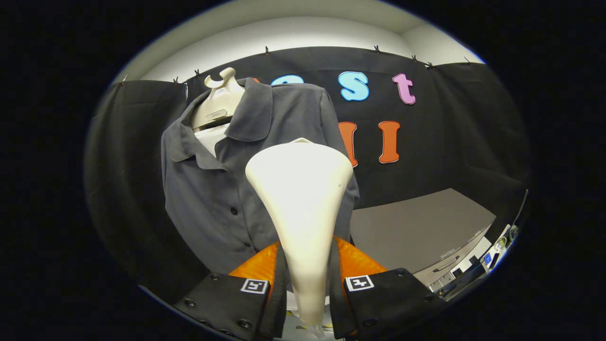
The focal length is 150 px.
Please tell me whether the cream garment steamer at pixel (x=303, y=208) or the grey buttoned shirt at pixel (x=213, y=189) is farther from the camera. the grey buttoned shirt
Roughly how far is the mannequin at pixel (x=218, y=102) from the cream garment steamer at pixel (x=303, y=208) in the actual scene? approximately 29.0 centimetres
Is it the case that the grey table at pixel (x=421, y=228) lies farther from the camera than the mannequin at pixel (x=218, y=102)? yep
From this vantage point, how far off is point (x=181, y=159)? approximately 24.0 centimetres
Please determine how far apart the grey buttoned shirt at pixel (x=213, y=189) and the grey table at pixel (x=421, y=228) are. approximately 55.4 centimetres
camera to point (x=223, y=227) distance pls approximately 29.1 centimetres
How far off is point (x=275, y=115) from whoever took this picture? approximately 24.5 centimetres
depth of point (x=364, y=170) approximately 101.7 centimetres
